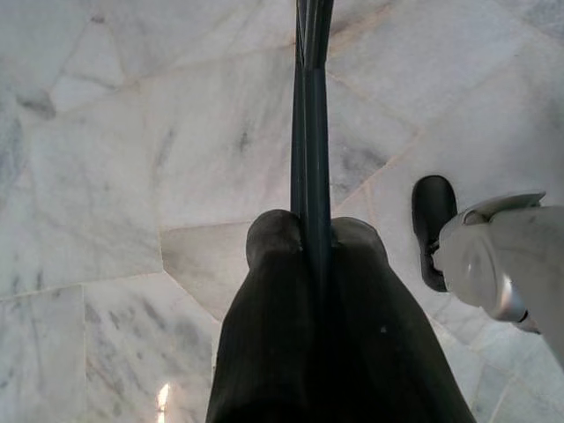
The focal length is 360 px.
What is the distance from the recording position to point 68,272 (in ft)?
2.66

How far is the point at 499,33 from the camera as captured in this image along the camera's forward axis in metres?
0.58

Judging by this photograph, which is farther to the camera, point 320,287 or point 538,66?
point 538,66

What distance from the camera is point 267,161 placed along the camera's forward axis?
0.68m

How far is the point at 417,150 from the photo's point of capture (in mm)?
615

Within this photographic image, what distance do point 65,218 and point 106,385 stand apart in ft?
1.28

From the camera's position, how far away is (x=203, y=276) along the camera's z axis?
72.6 cm

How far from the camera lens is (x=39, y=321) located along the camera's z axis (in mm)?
842

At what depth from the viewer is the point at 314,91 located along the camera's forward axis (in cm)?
8.8

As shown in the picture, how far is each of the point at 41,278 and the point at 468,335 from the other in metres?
0.92

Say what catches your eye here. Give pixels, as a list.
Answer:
- black hanger [311, 133]

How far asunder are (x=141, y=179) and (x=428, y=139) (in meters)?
0.57

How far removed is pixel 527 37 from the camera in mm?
571

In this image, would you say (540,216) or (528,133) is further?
(528,133)

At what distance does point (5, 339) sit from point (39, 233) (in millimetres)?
286

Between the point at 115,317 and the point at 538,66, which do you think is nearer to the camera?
the point at 538,66

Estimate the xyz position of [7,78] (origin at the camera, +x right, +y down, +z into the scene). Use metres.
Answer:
(-0.659, -0.321, 0.835)

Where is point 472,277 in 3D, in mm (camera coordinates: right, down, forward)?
(159, 54, 305)
